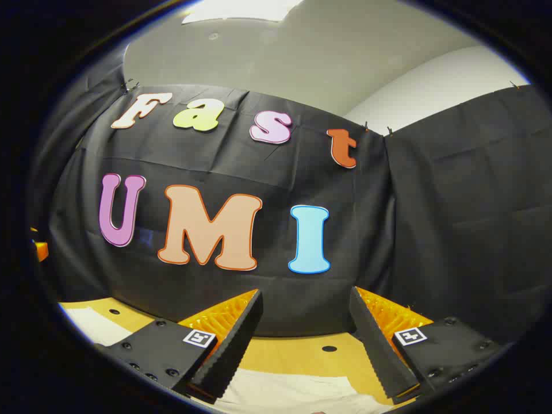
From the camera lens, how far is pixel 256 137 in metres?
0.703

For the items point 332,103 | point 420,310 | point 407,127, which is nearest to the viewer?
point 420,310

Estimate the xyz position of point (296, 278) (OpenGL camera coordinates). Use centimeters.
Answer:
(6.7, -28.4, -60.2)

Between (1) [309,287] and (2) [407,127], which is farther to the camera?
(2) [407,127]

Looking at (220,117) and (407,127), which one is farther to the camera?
(407,127)

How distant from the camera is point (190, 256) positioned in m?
0.547

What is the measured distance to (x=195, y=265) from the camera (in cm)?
55.1

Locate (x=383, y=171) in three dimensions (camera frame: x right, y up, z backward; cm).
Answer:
(59.3, 23.7, -88.8)

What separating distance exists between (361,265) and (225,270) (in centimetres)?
53.8

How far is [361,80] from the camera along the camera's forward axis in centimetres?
158.8

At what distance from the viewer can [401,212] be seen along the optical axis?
794mm

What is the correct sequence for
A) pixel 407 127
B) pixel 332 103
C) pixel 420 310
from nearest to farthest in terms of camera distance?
pixel 420 310
pixel 407 127
pixel 332 103

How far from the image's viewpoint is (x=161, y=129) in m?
0.571

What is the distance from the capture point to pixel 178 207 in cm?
55.4

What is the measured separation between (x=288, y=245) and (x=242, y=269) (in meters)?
0.187

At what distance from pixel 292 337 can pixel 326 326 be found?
151 millimetres

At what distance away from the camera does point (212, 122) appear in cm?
64.6

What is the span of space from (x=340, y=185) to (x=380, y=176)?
0.314 meters

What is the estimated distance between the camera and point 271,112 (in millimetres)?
777

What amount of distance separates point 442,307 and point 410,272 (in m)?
0.276

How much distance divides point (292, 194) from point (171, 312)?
0.699 meters

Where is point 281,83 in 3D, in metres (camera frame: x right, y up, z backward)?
(-0.015, 1.737, -1.794)

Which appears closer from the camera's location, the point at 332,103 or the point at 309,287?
the point at 309,287
